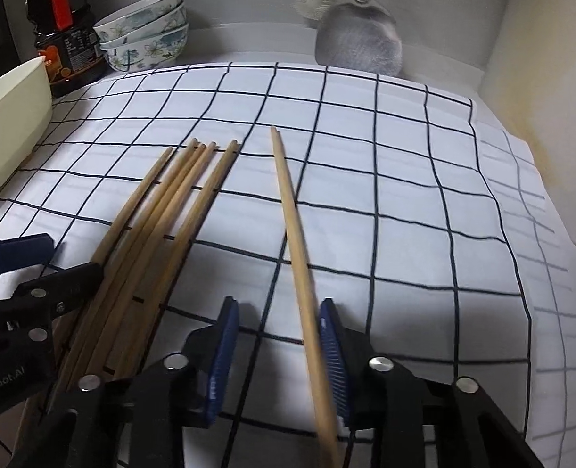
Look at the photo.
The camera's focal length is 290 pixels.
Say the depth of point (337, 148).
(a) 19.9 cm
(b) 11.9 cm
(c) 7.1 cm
a
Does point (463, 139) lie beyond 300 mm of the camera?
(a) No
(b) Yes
a
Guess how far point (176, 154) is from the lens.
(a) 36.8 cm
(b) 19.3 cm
b
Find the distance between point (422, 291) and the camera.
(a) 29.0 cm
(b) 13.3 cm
b
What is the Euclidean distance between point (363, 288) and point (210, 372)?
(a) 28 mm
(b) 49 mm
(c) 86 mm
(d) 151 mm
c
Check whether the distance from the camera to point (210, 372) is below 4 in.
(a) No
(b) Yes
b
